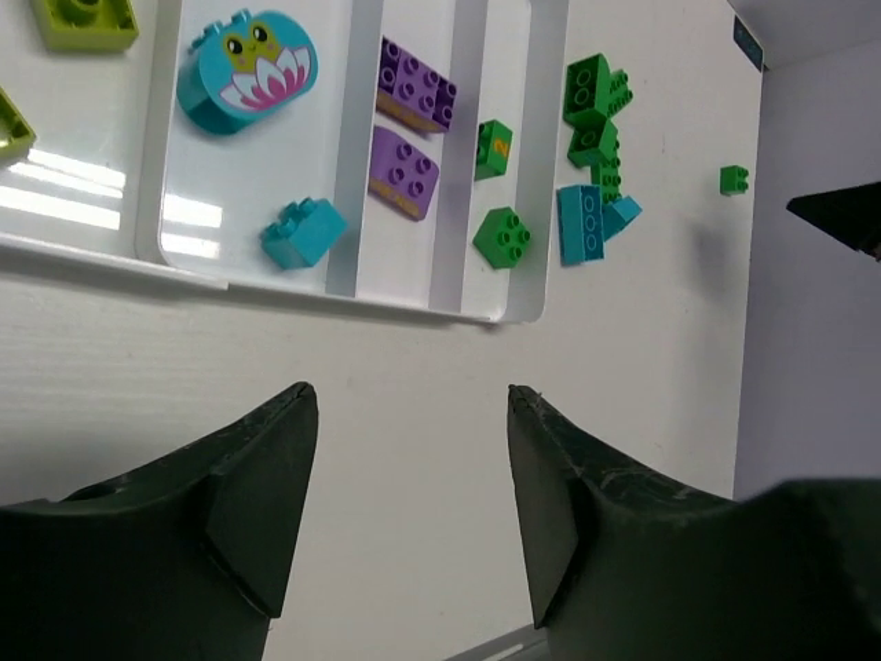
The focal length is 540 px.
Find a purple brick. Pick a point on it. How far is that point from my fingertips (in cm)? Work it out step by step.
Where the fingertips would meet: pixel (410, 396), depth: about 14.9 cm
Purple brick: pixel (405, 172), depth: about 31.8 cm
Ahead = object depth - fingertip depth = 31.8 - 14.9 = 16.9 cm
Right of the fingertips: about -0.9 cm
Down from the fingertips: about -11.2 cm
Total distance = sqrt(ahead^2 + right^2 + down^2) = sqrt(16.9^2 + (-0.9)^2 + (-11.2)^2) = 20.3 cm
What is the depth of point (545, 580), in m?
0.099
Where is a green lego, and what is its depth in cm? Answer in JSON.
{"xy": [72, 24], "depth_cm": 21.7}
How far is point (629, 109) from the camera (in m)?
0.530
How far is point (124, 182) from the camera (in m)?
0.243
